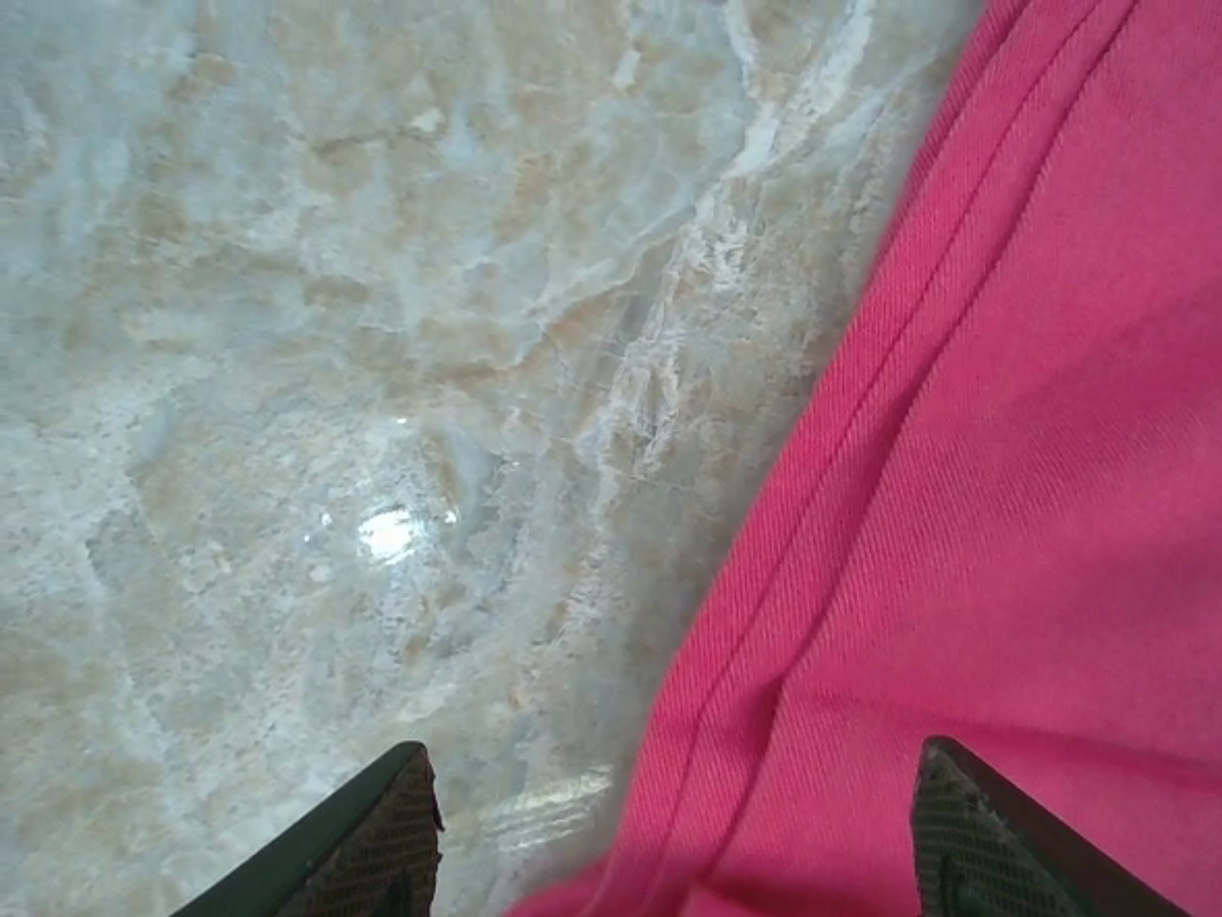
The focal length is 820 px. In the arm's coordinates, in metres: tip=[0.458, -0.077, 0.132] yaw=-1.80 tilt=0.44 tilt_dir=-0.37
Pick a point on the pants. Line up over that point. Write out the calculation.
Pants: pixel (1040, 476)
Where the gripper would land: (644, 615)
Offset right in the image ≈ 0.099 m
Offset up in the image ≈ 0.037 m
Image right, in the arm's axes = (cos(yaw), sin(yaw)) = (cos(-1.80), sin(-1.80)) = (-0.227, -0.974)
Image up, in the arm's axes = (-sin(yaw), cos(yaw)) = (0.974, -0.227)
Move = offset right · image right + offset up · image up = 0.099 · (-0.227, -0.974) + 0.037 · (0.974, -0.227) = (0.014, -0.105) m
Target = tip + move = (0.458, -0.077) + (0.014, -0.105) = (0.472, -0.182) m
Distance to move = √(0.014² + (-0.105)²) = 0.106 m
Lined up before moving (within 0.02 m)? 0.106 ≥ 0.02, so no
